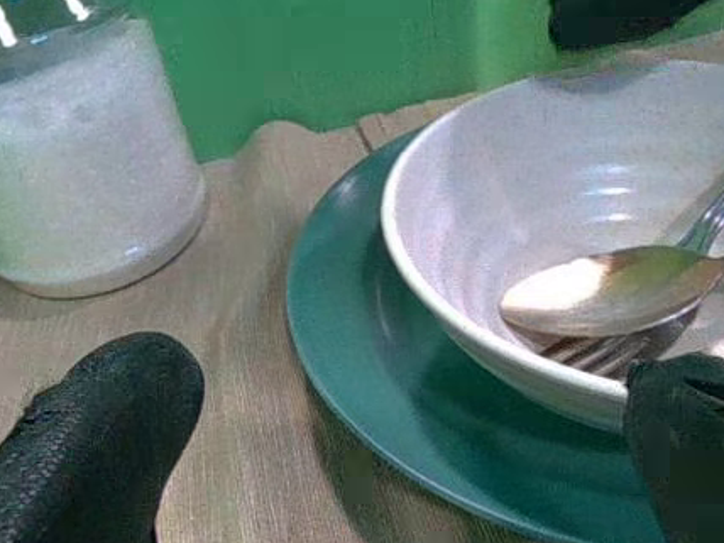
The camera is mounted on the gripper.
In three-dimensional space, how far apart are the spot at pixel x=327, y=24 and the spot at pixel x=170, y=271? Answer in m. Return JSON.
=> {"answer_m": 0.159}
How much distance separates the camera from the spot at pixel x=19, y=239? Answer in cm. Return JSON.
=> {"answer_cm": 28.7}
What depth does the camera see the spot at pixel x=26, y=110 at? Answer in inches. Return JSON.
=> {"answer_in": 10.3}
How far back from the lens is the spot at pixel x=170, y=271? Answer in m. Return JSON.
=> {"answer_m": 0.312}
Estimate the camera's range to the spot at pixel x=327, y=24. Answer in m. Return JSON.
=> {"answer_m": 0.372}
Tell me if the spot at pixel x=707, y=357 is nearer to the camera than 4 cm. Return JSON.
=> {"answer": false}
